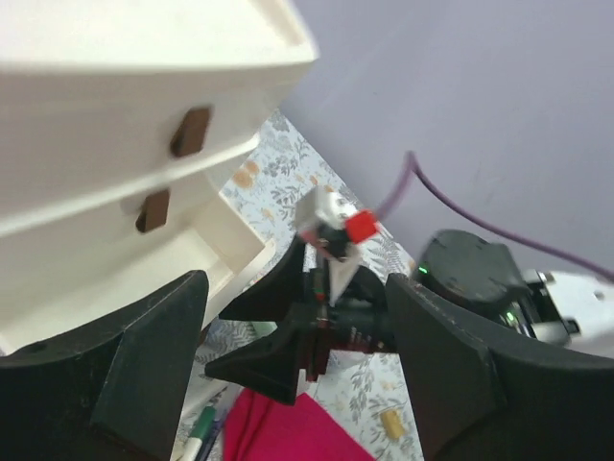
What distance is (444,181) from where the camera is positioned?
2.396ft

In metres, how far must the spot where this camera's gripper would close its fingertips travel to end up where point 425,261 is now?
0.128

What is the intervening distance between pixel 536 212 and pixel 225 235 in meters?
0.589

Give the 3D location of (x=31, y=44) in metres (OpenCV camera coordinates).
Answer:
(-0.097, -0.068, 0.134)

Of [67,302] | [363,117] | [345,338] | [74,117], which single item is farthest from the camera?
[363,117]

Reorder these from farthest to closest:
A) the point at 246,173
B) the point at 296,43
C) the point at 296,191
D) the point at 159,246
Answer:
the point at 296,191
the point at 246,173
the point at 159,246
the point at 296,43

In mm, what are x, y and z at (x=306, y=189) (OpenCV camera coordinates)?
(12, -78, 667)

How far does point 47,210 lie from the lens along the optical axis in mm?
201

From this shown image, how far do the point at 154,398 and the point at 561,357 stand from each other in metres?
0.093

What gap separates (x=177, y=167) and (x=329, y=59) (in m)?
0.542

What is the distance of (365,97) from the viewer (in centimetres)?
71.9

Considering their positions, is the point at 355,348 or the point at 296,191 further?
the point at 296,191

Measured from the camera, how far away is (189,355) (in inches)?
5.02

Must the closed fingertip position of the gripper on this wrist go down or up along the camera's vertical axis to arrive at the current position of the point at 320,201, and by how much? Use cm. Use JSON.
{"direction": "up", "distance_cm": 4.0}

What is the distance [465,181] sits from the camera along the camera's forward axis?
2.348 feet

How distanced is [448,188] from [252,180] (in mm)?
393

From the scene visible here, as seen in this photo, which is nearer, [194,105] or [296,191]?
[194,105]

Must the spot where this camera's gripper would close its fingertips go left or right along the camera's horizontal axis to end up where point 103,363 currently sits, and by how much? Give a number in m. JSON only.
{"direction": "left", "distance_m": 0.037}

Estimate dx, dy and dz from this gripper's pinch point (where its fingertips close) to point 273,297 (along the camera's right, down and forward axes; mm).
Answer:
(-23, 41, 203)

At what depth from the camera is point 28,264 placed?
8.89 inches

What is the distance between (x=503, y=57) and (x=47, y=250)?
2.247 feet

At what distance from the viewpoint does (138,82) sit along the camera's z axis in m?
0.165

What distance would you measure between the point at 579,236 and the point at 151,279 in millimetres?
731

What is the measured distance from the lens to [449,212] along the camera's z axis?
75.1 centimetres

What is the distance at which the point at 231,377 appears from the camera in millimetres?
310

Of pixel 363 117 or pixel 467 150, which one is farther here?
pixel 363 117

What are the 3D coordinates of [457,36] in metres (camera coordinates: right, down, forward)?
(0.262, -0.327, 0.619)
